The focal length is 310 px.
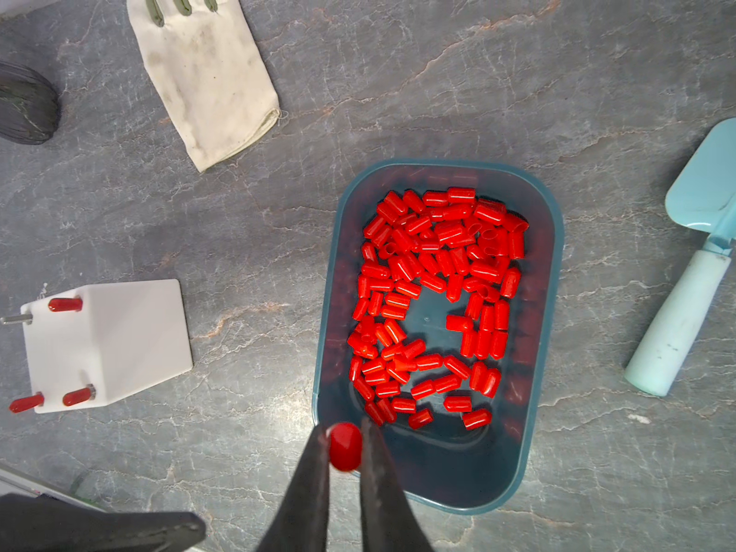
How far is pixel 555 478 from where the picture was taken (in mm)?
287

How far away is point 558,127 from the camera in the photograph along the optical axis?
27.6cm

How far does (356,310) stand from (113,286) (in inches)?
9.91

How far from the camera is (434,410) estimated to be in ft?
1.00

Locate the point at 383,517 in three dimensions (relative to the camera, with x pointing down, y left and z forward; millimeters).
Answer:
(47, -3, 66)

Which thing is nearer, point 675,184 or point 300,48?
point 675,184

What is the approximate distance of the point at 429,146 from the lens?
0.988 feet

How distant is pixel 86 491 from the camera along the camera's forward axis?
43.6 centimetres

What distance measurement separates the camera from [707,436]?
261 mm

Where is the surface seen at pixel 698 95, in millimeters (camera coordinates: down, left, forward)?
(-127, -248, 254)

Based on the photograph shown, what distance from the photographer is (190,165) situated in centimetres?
36.7

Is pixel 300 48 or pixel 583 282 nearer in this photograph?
pixel 583 282

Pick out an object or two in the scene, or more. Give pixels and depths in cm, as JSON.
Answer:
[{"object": "soiled pale glove", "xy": [209, 81], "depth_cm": 33.9}, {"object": "held sleeve", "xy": [344, 449], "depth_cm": 9.1}, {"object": "dark blue tray", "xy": [537, 343], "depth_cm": 22.6}, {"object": "loose screw protection sleeves", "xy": [422, 267], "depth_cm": 29.7}, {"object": "pale blue trowel", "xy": [685, 307], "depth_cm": 23.7}, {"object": "white box", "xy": [107, 343], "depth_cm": 28.3}]

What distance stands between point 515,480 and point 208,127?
0.42 m

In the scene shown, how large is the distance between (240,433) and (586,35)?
501 millimetres

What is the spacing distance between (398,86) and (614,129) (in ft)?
0.60

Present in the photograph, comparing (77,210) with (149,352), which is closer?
(149,352)

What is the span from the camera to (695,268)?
23.6cm
